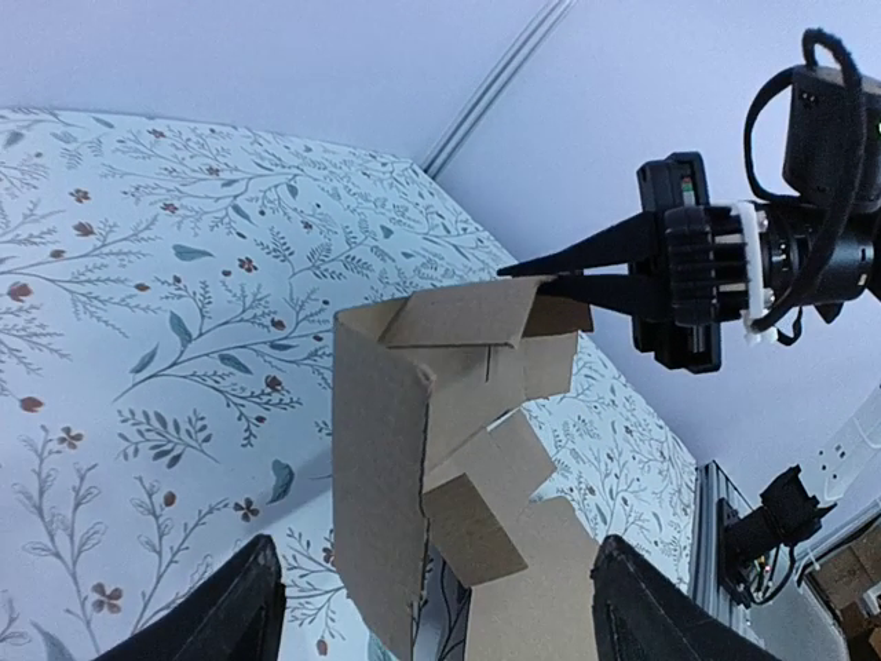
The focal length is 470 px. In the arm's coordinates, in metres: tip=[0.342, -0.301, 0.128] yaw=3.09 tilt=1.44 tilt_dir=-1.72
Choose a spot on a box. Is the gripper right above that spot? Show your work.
Box: pixel (399, 426)
Spot straight below the gripper: (257, 658)
Error right in the image ~ -0.013 m (measured in the arm's xy plane; from this camera angle, the point appears right of the landing spot)
Error up in the image ~ 0.034 m
Image right, in the arm's axes = (cos(yaw), sin(yaw)) = (cos(3.09), sin(3.09)) = (-0.999, 0.052)
Image up, in the arm's axes = (-sin(yaw), cos(yaw)) = (-0.052, -0.999)
Move = error right * image right + error up * image up = -0.013 * (-0.999, 0.052) + 0.034 * (-0.052, -0.999) = (0.011, -0.035) m
Goal = tip + move = (0.342, -0.301) + (0.011, -0.035) = (0.353, -0.336) m
Distance to move = sqrt(0.011**2 + (-0.035)**2) = 0.037 m
Lined up (within 0.02 m)? 0.037 >= 0.02, so no
